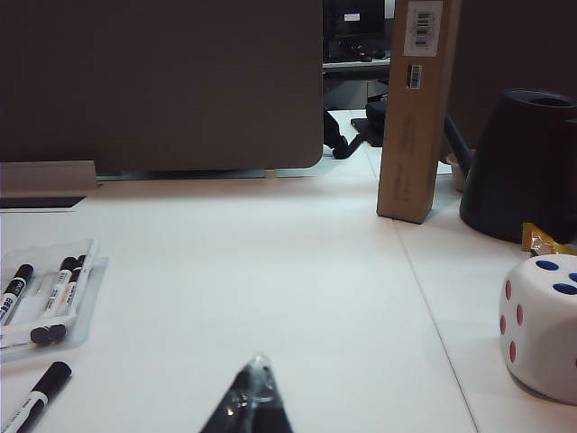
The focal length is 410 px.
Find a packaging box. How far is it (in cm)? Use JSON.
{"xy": [425, 29], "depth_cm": 49.4}
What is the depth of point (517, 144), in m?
0.501
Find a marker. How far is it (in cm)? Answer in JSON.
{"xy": [59, 372], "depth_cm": 33.0}
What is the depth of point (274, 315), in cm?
40.3
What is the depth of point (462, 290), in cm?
43.0
